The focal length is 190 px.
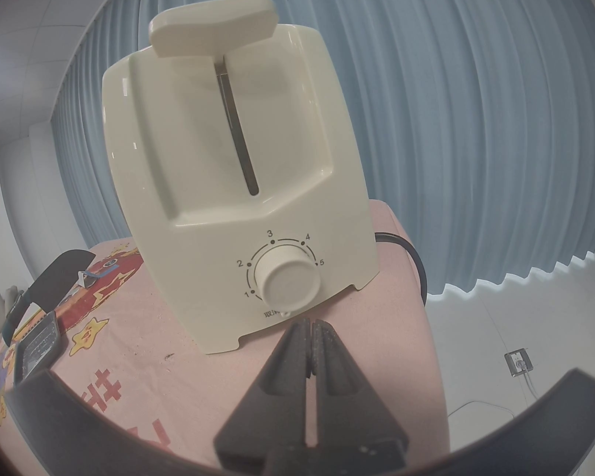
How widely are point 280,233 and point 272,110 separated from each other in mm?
56

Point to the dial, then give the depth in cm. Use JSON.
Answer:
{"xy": [290, 283], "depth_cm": 8.5}

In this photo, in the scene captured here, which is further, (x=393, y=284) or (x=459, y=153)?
(x=459, y=153)

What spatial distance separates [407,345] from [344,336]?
33 millimetres

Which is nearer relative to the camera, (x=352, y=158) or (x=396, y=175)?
(x=352, y=158)

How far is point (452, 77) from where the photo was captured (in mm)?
417

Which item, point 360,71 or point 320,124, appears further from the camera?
point 360,71

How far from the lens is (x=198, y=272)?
0.270ft

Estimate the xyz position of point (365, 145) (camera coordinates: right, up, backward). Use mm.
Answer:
(261, 360, -662)

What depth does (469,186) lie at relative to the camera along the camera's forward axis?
0.579 metres

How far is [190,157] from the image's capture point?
0.228 feet

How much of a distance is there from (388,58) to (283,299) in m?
0.830

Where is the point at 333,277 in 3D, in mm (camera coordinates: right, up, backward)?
(20, -22, -104)

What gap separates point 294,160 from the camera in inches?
3.37

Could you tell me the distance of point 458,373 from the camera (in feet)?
1.725

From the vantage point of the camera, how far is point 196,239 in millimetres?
78

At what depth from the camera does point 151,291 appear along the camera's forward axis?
18.6 centimetres
